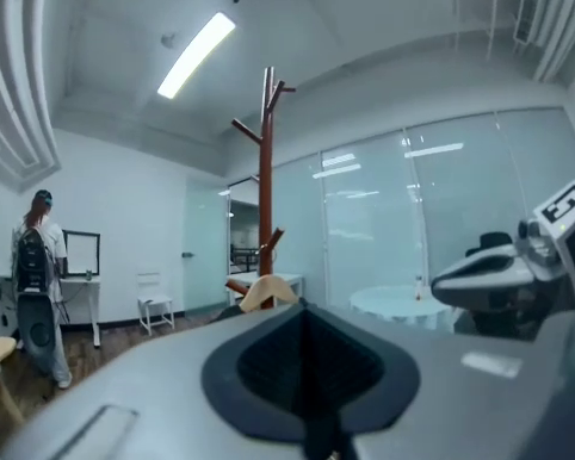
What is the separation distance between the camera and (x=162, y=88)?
1483 millimetres

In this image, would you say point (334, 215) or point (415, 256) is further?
point (334, 215)

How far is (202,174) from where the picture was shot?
307.5 cm

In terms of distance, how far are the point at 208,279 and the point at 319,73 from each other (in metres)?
3.709

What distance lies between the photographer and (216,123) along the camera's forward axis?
2977mm

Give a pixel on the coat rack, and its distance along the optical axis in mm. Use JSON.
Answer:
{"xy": [266, 157], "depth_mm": 435}

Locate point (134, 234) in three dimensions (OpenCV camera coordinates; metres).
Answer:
(-2.174, 0.084, 2.156)

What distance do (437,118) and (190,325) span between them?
4.176m

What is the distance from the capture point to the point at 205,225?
3091 millimetres

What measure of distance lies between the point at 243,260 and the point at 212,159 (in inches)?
89.93

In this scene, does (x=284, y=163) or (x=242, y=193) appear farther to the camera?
(x=242, y=193)

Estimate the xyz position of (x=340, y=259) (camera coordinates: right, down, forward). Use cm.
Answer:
(63.9, 35.9, 210.8)

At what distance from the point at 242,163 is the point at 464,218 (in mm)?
3461

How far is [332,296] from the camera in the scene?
2.135m

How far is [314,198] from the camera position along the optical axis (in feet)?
7.725

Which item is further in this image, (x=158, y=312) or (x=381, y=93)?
(x=158, y=312)

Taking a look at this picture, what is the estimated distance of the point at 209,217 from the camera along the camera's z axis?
3152mm

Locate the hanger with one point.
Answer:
(269, 291)

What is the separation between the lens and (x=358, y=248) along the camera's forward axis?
6.526 feet
